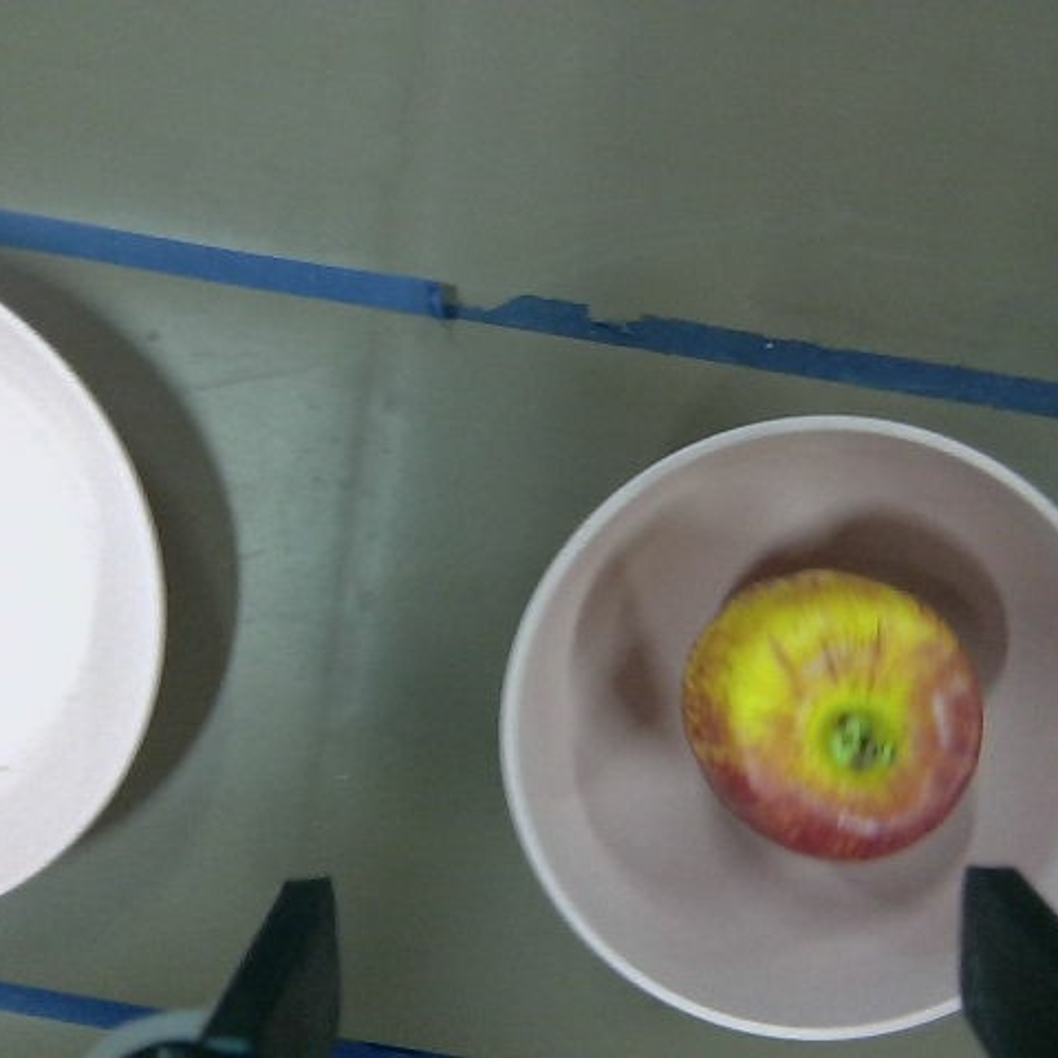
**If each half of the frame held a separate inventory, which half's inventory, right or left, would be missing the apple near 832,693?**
left

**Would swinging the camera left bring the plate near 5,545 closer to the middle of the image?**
yes

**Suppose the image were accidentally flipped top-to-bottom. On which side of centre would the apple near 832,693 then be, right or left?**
right

